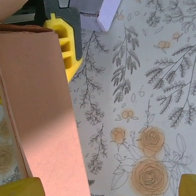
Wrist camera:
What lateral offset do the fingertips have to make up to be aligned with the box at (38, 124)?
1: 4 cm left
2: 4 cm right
1
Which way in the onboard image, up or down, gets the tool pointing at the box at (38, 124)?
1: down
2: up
2
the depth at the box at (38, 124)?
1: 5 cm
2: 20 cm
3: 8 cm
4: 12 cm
4
